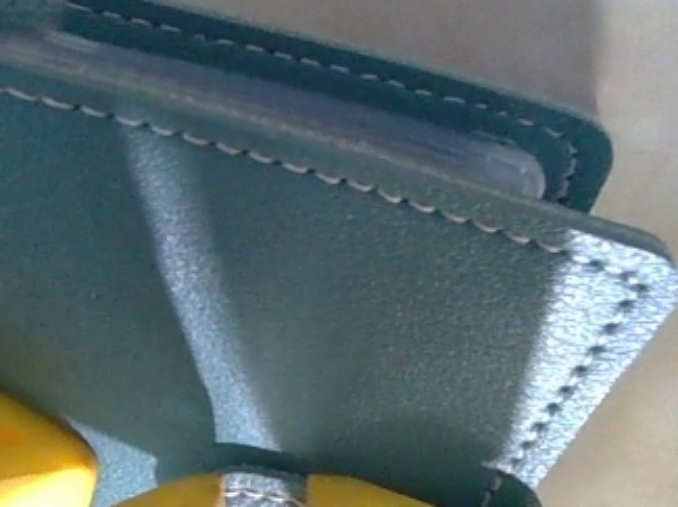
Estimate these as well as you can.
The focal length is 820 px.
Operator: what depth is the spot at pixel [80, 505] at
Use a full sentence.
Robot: Seen from the camera, the spot at pixel [80, 505] lies at a depth of 9.7 centimeters.
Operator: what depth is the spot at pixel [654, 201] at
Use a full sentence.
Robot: Seen from the camera, the spot at pixel [654, 201] lies at a depth of 8.6 centimeters.
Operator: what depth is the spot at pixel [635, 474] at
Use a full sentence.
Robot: Seen from the camera, the spot at pixel [635, 474] lies at a depth of 9.3 centimeters.
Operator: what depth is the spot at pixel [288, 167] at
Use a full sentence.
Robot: Seen from the camera, the spot at pixel [288, 167] lies at a depth of 7.1 centimeters.
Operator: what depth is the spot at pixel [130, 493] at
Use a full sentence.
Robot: Seen from the camera, the spot at pixel [130, 493] lies at a depth of 9.8 centimeters.
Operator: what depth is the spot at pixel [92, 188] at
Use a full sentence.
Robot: Seen from the camera, the spot at pixel [92, 188] lies at a depth of 7.2 centimeters.
